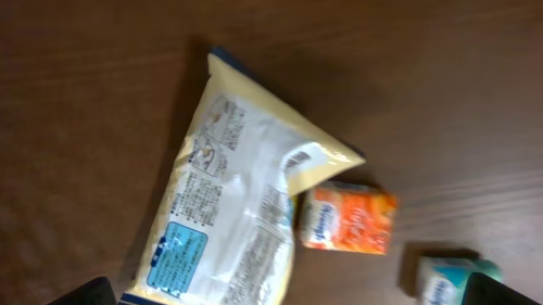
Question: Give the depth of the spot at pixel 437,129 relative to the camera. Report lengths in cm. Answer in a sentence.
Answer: The range from the camera to the spot at pixel 437,129 is 30.5 cm.

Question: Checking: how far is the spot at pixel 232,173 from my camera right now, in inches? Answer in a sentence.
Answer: The z-distance from the camera to the spot at pixel 232,173 is 10.4 in.

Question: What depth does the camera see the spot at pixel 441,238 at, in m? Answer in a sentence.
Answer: The spot at pixel 441,238 is at a depth of 0.326 m.

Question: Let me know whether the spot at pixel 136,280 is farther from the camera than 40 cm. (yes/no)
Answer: no

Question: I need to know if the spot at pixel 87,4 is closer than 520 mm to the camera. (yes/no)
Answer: yes

